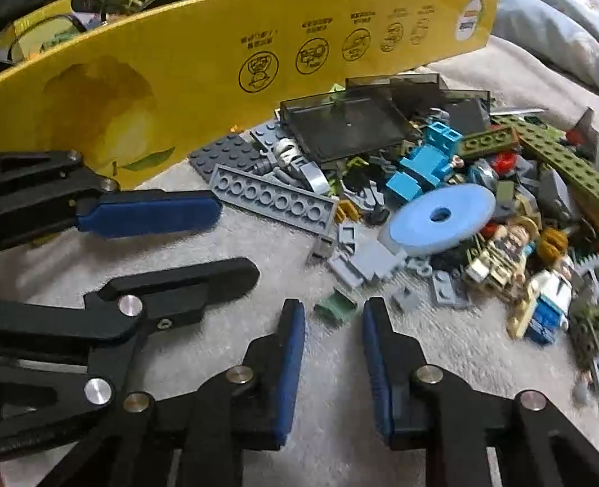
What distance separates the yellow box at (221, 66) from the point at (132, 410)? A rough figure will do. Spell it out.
sixteen centimetres

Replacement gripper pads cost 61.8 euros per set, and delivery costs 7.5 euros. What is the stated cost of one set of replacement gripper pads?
One set of replacement gripper pads costs 61.8 euros.

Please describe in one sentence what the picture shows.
Black robotic gripper fingers with blue pads are positioned around a small green piece on a pale fabric surface, beside a pile of assorted toy building pieces and a yellow box.

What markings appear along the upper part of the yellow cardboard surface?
It bears a row of circular icons with small dark text above them.

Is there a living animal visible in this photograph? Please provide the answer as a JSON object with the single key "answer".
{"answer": "no"}

